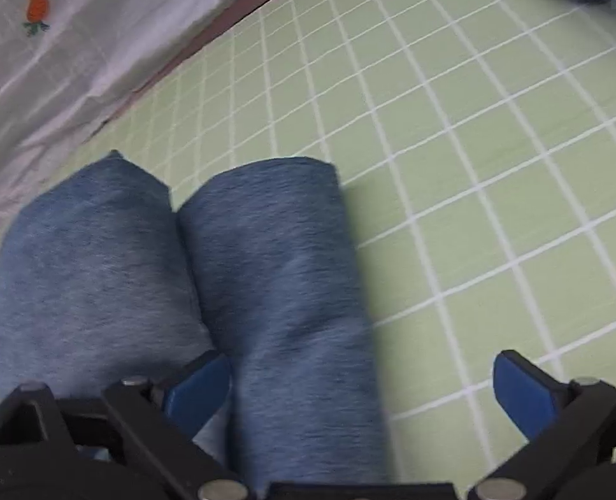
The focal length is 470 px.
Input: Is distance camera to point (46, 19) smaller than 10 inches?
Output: No.
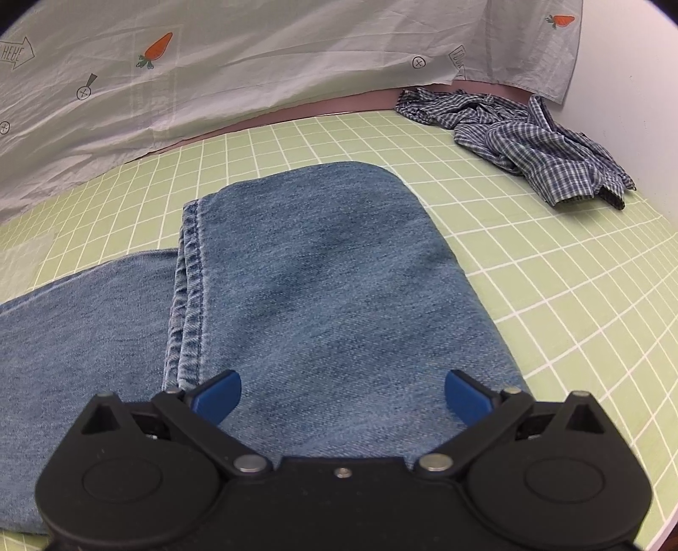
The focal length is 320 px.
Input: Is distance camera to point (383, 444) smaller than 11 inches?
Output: Yes.
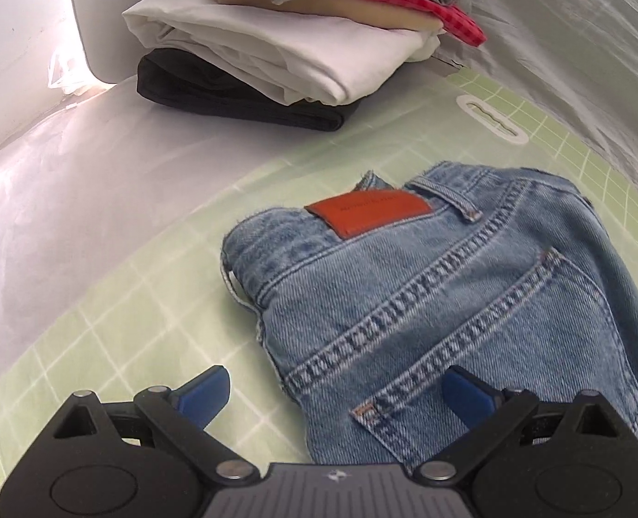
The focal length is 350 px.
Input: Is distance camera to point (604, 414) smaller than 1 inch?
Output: No.
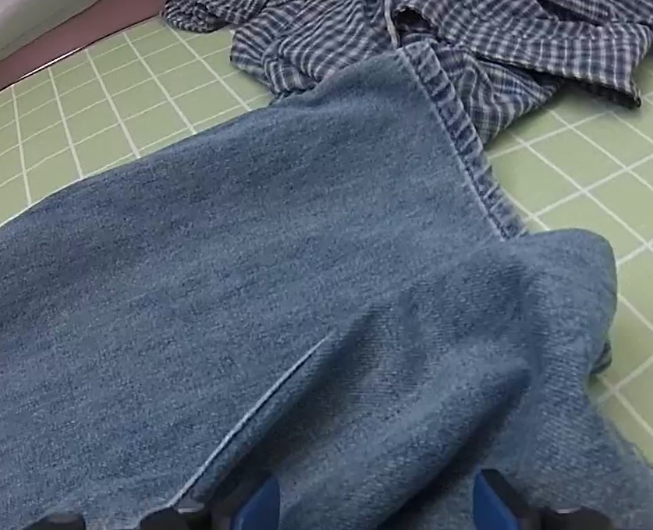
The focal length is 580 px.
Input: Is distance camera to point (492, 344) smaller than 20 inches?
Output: Yes.
